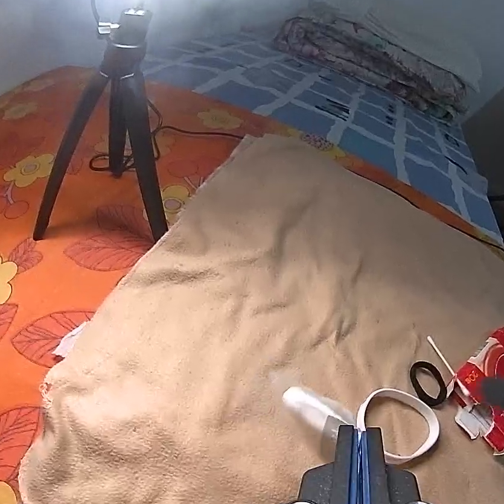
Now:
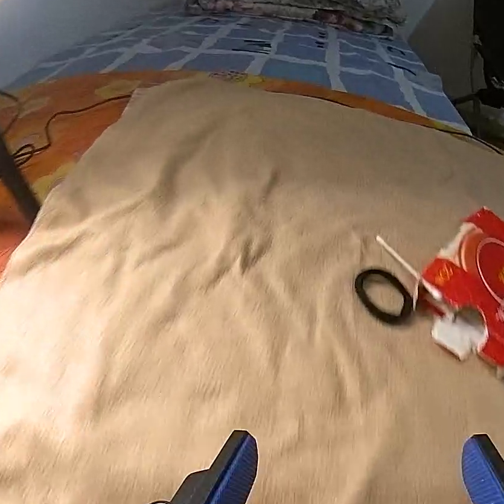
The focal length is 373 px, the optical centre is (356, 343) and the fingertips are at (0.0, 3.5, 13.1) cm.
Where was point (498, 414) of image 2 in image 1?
[491, 484]
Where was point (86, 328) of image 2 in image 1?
[211, 354]
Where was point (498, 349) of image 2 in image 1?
[498, 437]
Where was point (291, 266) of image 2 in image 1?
[369, 346]
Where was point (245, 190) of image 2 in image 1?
[340, 273]
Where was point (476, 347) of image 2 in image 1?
[483, 433]
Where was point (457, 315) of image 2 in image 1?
[474, 407]
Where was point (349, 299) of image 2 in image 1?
[405, 380]
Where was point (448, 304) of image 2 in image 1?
[470, 399]
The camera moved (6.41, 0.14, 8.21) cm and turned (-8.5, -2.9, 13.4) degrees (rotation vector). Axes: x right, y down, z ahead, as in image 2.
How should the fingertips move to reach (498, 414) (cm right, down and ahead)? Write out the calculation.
Match in image 1: (491, 484)
Lens distortion: too large to triangulate
Depth ≈ 22.2 cm
Right of the camera ≈ 9.1 cm
Down from the camera ≈ 4.5 cm
Offset = (right, down, depth) - fingertips = (9.1, 4.5, 22.2) - (0.0, 3.5, 13.1) = (9.1, 1.0, 9.1) cm
Would closing now pinch that exact spot? no
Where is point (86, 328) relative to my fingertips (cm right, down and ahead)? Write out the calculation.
Match in image 1: (211, 354)
Lens distortion: too large to triangulate
Depth ≈ 17.1 cm
Right of the camera ≈ -15.3 cm
Down from the camera ≈ -0.9 cm
Offset = (right, down, depth) - fingertips = (-15.3, -0.9, 17.1) - (0.0, 3.5, 13.1) = (-15.3, -4.4, 4.0) cm
Would closing now pinch that exact spot? no
